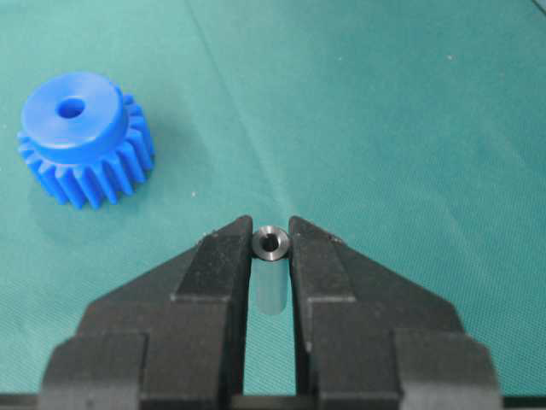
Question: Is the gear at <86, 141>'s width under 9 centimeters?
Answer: yes

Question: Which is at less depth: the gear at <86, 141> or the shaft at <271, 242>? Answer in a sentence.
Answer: The closer one is the shaft.

